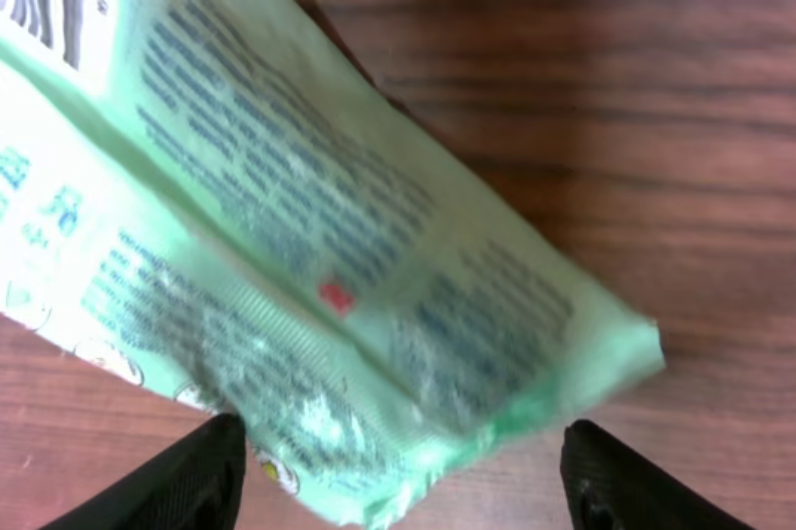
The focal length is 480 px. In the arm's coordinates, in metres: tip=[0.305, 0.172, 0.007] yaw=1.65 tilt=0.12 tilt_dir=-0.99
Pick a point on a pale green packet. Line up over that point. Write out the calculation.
Pale green packet: at (204, 214)
Where the gripper would land: (407, 425)
Offset right in the picture: about -0.039 m
Offset up in the picture: about 0.042 m
Picture right, in the arm's axes = (cos(yaw), sin(yaw)) = (cos(1.65), sin(1.65)) = (-0.079, 0.997)
Picture up, in the arm's axes = (-sin(yaw), cos(yaw)) = (-0.997, -0.079)
Move = offset right * picture right + offset up * picture up = -0.039 * (-0.079, 0.997) + 0.042 * (-0.997, -0.079) = (-0.039, -0.042) m
Goal = tip + move = (0.305, 0.172) + (-0.039, -0.042) = (0.266, 0.130) m
Distance to move = sqrt((-0.039)^2 + (-0.042)^2) = 0.057 m
Lined up to begin with (within 0.02 m)? 0.057 >= 0.02, so no
